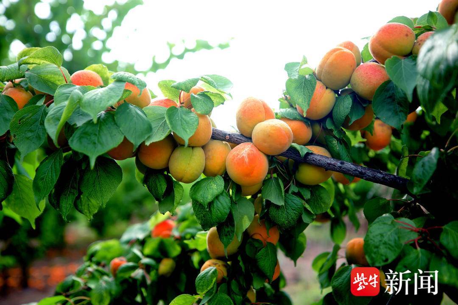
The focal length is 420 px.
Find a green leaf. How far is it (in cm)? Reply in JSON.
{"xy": [98, 185], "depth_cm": 49.8}
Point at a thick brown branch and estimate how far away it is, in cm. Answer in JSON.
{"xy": [327, 162], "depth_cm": 52.8}
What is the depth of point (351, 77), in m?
0.559
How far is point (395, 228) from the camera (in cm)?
45.9
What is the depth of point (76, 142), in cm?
43.5
